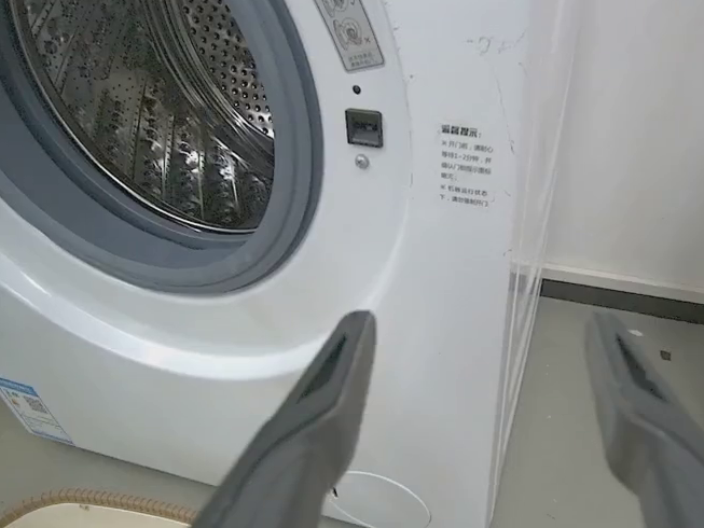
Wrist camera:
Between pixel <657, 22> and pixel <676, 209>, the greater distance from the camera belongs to pixel <676, 209>.
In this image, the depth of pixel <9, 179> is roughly 51.1 cm.
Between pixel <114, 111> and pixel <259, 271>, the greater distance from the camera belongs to pixel <114, 111>.
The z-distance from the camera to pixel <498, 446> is 46.9 cm.
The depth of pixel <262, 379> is 49.1 cm.
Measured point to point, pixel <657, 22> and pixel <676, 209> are 27.2 cm apart.
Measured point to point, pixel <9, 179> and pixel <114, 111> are 27.5 cm apart.
